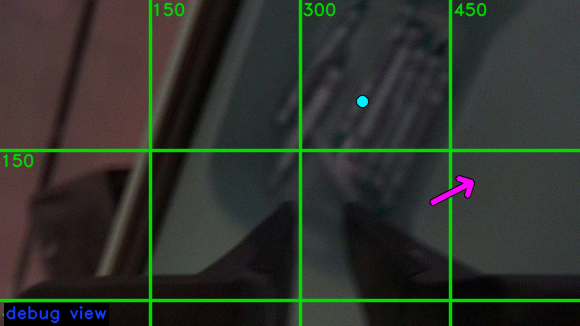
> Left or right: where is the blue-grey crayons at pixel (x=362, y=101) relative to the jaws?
right
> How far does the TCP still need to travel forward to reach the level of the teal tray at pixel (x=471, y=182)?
~2.3 in
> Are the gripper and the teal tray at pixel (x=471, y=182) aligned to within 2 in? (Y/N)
N
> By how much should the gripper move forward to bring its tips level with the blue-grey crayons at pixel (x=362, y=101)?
~3.2 in
